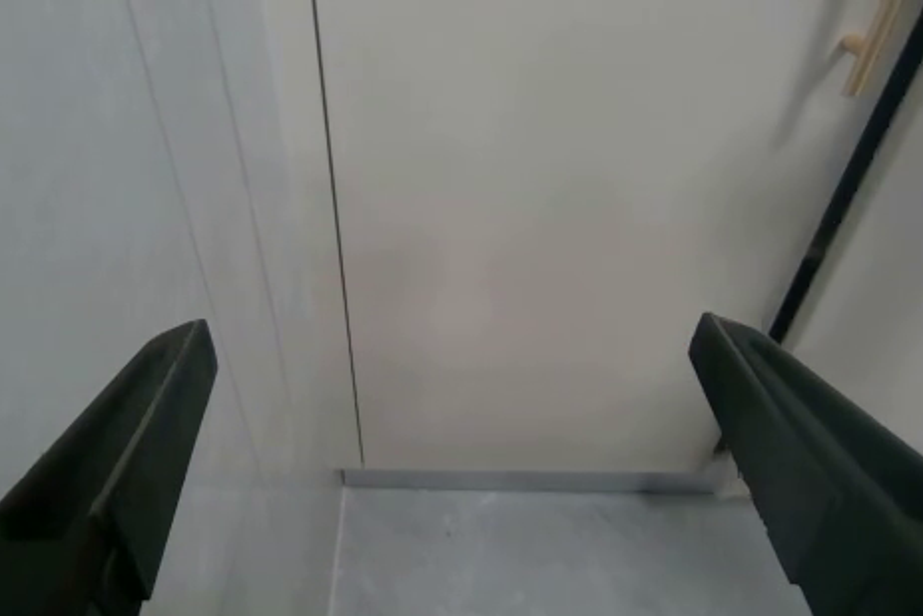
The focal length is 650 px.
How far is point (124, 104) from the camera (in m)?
0.22
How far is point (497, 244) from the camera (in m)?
0.53
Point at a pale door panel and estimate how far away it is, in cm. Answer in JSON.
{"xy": [573, 238], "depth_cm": 52.8}
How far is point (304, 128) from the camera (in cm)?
45.8
